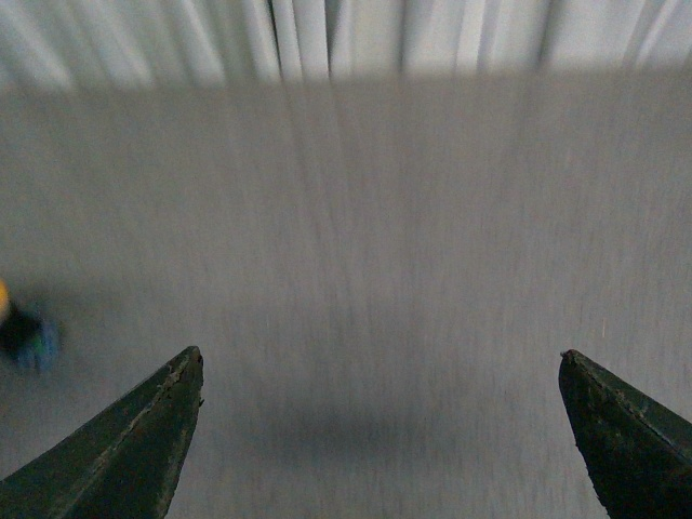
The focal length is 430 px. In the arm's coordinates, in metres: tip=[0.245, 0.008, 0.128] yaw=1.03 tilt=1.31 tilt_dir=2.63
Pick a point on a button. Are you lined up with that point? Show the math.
Button: pixel (18, 330)
Where the gripper would land, going straight down: below the image
Error right in the image ≈ -0.285 m
Error up in the image ≈ 0.146 m
Image right, in the arm's axes = (cos(yaw), sin(yaw)) = (cos(1.03), sin(1.03)) = (0.515, 0.857)
Image up, in the arm's axes = (-sin(yaw), cos(yaw)) = (-0.857, 0.515)
Move = error right × image right + error up × image up = -0.285 × (0.515, 0.857) + 0.146 × (-0.857, 0.515) = (-0.272, -0.169) m
Target = tip + move = (0.245, 0.008) + (-0.272, -0.169) = (-0.027, -0.161) m
Distance to move = √((-0.272)² + (-0.169)²) = 0.320 m
Lined up (within 0.02 m)? 0.320 ≥ 0.02, so no
